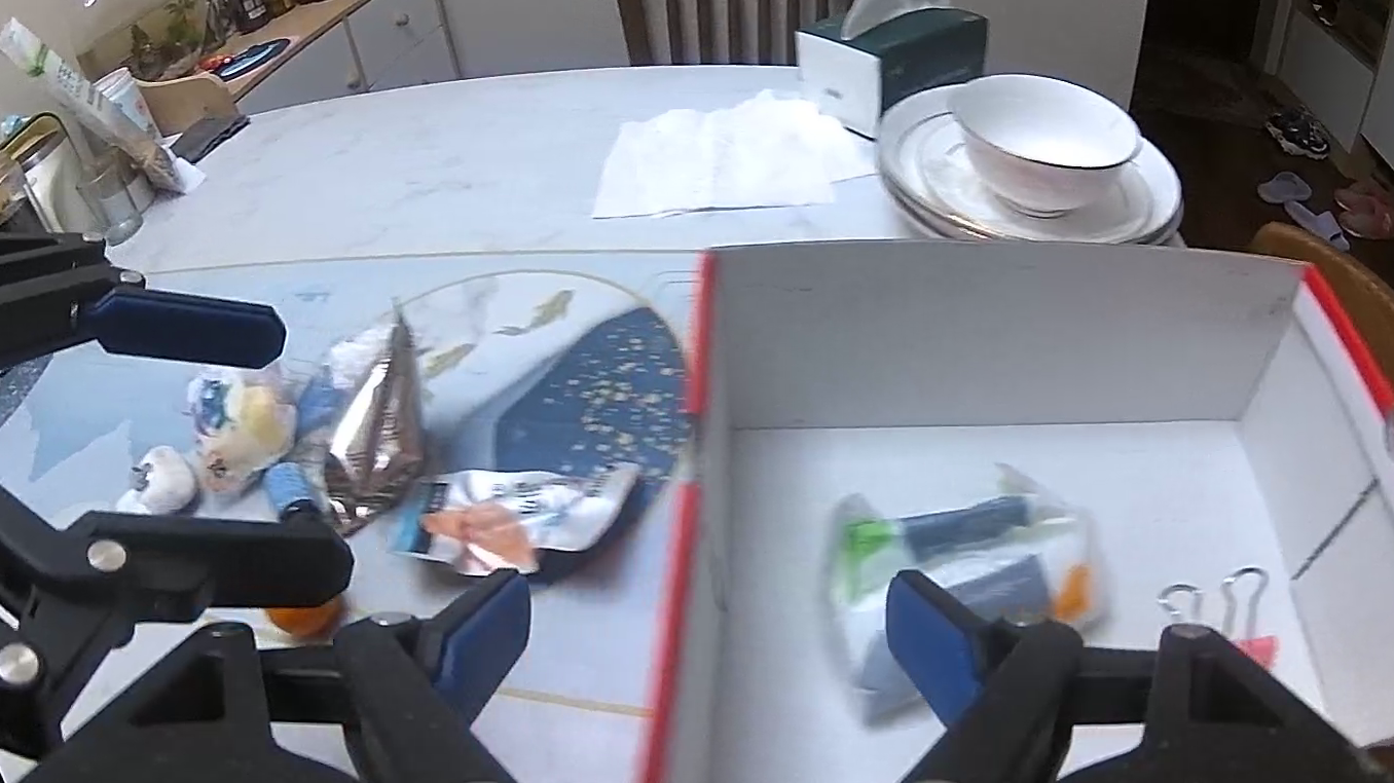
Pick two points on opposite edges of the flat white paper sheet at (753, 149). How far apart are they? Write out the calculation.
True span ≈ 19.9 cm
Edges: (602, 162), (858, 141)
Span in pixels = √((858 - 602)² + (162 - 141)²) = 257 px
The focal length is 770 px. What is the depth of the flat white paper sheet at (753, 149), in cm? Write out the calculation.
Depth = focal length × true span / span in pixels = 770 × 19.9 / 257 = 59.6 cm
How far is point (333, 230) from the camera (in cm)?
56.2
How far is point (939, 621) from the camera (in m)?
0.109
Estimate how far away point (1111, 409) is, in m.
0.359
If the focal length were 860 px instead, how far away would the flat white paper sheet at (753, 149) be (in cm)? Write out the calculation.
Depth = focal length × true span / span in pixels = 860 × 19.9 / 257 = 66.6 cm
